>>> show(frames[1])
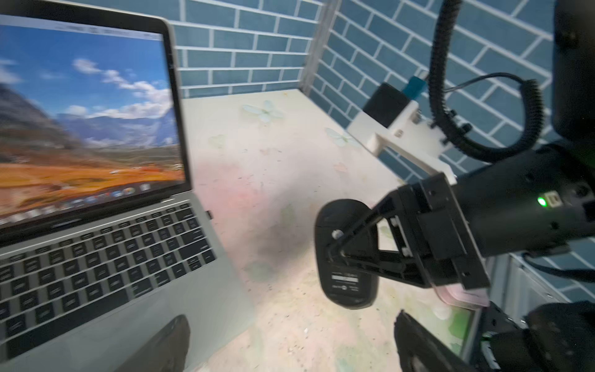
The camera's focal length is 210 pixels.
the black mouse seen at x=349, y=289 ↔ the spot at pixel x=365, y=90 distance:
0.61 m.
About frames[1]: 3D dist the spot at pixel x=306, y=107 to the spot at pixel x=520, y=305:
0.68 m.
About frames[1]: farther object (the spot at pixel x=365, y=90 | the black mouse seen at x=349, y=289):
The spot at pixel x=365, y=90.
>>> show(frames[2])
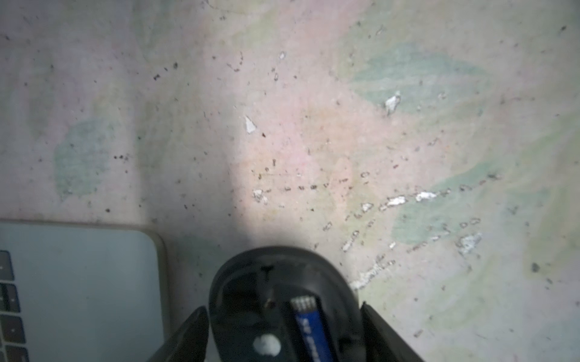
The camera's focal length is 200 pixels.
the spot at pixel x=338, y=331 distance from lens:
0.08 m.
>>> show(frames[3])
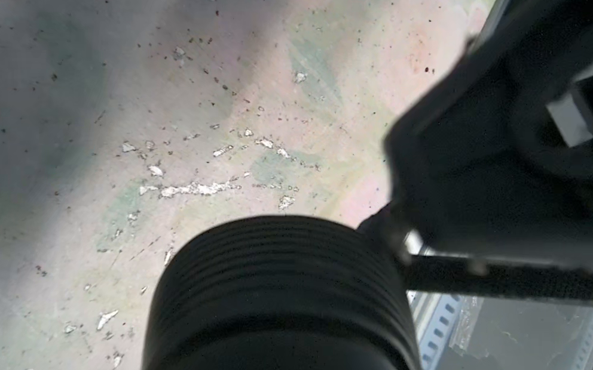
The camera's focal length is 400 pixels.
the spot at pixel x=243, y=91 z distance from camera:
0.20 m.
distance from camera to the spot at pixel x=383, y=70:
0.25 m.
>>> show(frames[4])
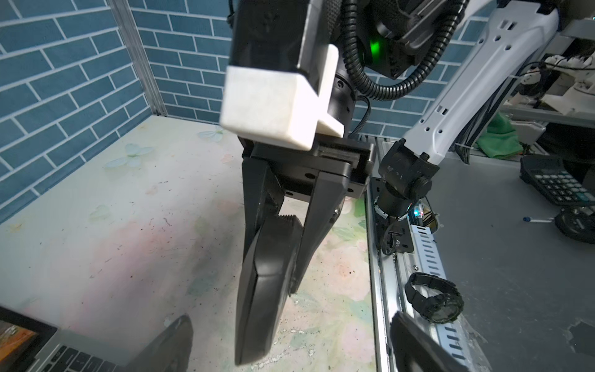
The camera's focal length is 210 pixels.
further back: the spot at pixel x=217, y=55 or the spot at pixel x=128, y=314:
The spot at pixel x=217, y=55.
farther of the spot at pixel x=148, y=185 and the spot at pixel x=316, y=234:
The spot at pixel x=148, y=185.
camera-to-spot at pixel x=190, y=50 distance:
0.61 m.
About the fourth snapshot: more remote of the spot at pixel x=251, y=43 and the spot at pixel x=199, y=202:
The spot at pixel x=199, y=202.
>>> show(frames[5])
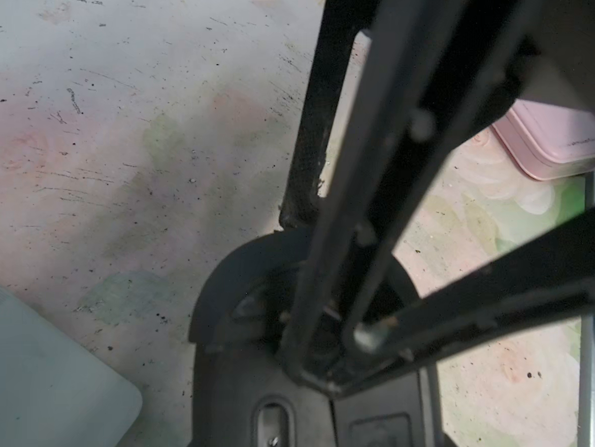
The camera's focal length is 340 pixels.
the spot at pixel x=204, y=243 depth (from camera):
0.22 m.
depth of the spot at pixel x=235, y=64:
0.31 m.
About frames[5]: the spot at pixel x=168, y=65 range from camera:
0.30 m.
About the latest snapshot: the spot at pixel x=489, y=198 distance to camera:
0.27 m.
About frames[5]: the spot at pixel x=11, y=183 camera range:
0.23 m.
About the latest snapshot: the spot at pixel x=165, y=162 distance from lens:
0.25 m.
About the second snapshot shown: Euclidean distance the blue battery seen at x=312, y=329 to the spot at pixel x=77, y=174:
0.14 m.
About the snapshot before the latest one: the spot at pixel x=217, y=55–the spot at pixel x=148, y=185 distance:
0.40 m.
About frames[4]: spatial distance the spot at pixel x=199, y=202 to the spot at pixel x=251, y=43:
0.43 m.
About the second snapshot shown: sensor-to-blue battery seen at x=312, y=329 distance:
0.08 m.
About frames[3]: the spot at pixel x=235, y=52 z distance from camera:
0.19 m.
